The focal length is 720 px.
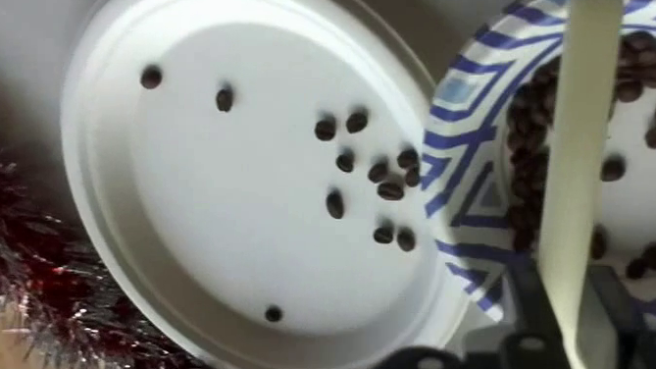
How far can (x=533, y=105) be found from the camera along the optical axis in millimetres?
268

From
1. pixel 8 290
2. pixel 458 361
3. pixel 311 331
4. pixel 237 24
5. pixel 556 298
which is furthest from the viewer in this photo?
pixel 8 290

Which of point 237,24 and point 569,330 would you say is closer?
point 569,330

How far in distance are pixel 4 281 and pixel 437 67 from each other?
11.09 inches

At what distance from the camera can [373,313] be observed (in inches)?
14.17

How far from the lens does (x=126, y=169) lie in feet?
1.33

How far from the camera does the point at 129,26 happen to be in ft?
1.14

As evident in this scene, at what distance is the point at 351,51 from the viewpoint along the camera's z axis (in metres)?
0.31

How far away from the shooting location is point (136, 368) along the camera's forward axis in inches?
16.79

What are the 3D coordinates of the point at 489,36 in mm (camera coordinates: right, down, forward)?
(54, -49, 239)

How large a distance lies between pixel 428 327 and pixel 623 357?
218mm

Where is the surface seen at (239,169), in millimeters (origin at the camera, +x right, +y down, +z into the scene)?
(-42, -7, 365)

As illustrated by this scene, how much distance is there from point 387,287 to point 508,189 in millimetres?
87

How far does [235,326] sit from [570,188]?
0.28 meters

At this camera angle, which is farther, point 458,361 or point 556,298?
point 556,298

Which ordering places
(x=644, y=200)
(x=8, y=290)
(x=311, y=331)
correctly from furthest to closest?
(x=8, y=290) > (x=311, y=331) > (x=644, y=200)

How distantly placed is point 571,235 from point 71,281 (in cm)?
34.3

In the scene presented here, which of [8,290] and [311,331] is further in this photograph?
[8,290]

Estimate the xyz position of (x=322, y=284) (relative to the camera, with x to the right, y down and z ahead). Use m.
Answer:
(-0.002, 0.051, 0.368)

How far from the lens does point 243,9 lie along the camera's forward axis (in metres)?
0.32

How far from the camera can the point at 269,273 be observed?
0.38 metres

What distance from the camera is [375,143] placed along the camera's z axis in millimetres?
321
